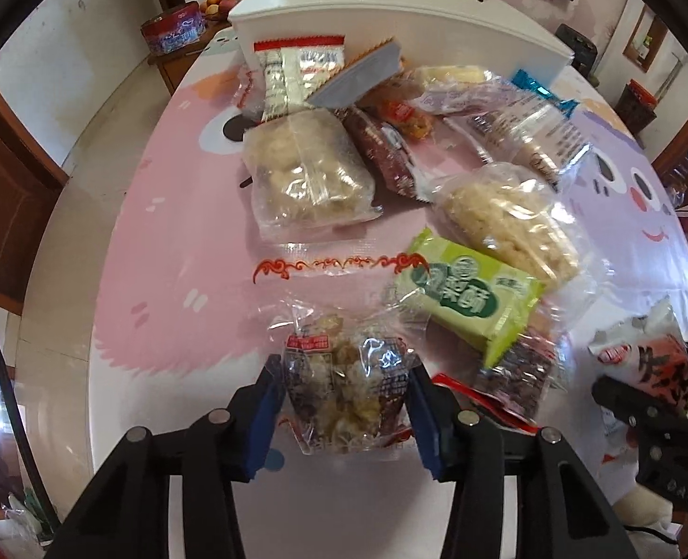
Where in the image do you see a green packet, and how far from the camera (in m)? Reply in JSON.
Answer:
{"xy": [474, 295], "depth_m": 0.110}

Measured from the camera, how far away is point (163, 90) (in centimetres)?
137.7

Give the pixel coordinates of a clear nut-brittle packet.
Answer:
[346,394]

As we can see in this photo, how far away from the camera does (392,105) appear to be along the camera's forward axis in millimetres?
182

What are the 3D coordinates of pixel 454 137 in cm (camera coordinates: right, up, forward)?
(8.2, 10.5, 18.4)

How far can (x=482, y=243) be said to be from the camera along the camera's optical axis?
0.128 metres

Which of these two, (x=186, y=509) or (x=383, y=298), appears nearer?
(x=186, y=509)

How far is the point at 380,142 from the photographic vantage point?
0.490 feet

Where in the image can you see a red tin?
[174,29]

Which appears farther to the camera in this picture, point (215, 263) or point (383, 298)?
point (215, 263)

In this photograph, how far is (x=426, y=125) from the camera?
7.27 inches

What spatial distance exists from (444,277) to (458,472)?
78 mm

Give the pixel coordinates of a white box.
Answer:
(389,22)

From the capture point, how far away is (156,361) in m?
0.129

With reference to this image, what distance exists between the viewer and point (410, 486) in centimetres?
10.8

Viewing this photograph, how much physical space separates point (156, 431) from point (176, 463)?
8.1 centimetres

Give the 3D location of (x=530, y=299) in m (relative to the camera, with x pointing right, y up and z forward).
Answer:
(0.080, -0.008, 0.105)

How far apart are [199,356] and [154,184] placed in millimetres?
137

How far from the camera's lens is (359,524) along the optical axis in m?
0.101

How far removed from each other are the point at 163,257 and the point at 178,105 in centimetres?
18.0

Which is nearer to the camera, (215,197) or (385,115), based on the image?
(215,197)
